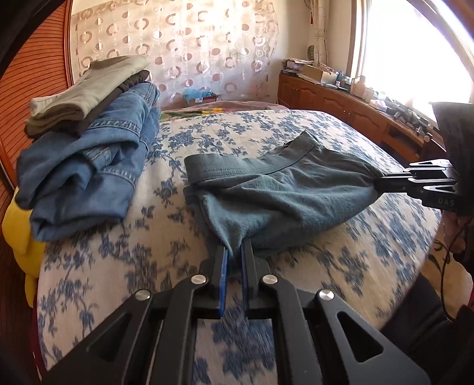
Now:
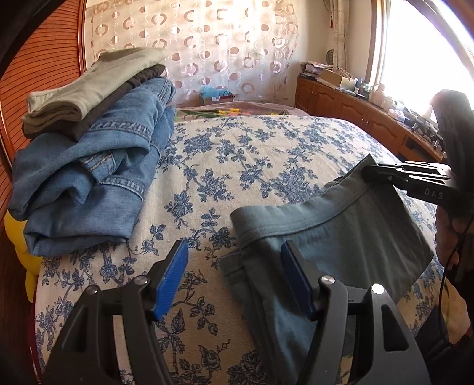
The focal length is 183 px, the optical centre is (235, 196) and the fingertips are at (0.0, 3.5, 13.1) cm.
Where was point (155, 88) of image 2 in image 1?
[141, 91]
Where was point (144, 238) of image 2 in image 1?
[137, 218]
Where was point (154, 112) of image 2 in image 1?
[142, 112]
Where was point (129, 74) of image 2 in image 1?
[119, 80]
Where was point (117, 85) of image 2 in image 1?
[110, 90]
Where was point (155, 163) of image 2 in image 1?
[144, 157]
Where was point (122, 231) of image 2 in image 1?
[118, 212]
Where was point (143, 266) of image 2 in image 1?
[136, 240]
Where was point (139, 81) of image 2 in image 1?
[128, 86]
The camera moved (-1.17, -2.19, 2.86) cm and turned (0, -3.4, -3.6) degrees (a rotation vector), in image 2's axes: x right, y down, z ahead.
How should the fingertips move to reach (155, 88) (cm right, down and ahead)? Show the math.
In image 1: (141, 91)
Lens distortion: too large to triangulate
Depth by eye ≈ 18.7 cm
Right of the camera ≈ -10.2 cm
Down from the camera ≈ -13.8 cm
Offset = (right, down, depth) − fingertips = (-10.2, -13.8, 18.7) − (0.0, 3.5, 13.1) = (-10.2, -17.3, 5.6) cm
Between the fingers? no
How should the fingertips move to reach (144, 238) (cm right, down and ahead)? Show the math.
In image 1: (137, 218)
Lens distortion: too large to triangulate
Depth by eye ≈ 15.0 cm
Right of the camera ≈ -8.4 cm
Down from the camera ≈ 3.9 cm
Offset = (right, down, depth) − fingertips = (-8.4, 3.9, 15.0) − (0.0, 3.5, 13.1) = (-8.4, 0.4, 1.9) cm
Between the fingers? no
